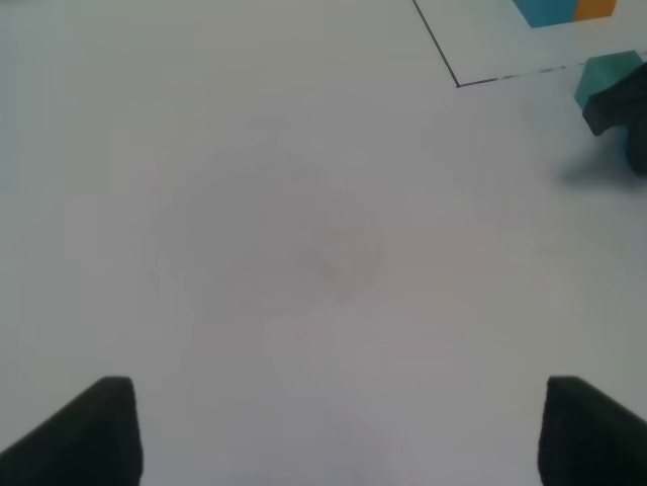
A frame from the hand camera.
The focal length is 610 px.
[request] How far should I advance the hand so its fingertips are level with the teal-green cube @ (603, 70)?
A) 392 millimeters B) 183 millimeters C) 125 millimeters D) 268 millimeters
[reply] A
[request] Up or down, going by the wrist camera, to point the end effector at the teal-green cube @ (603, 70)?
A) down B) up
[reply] B
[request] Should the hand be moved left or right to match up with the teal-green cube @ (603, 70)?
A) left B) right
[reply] B
